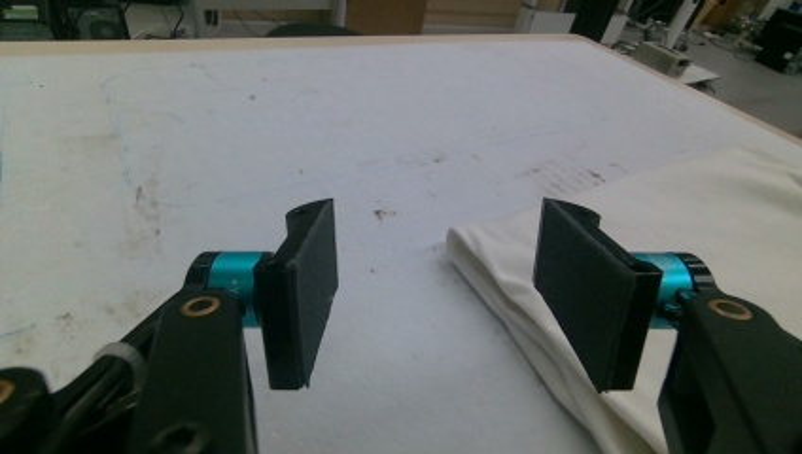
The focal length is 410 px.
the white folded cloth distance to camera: 31 cm
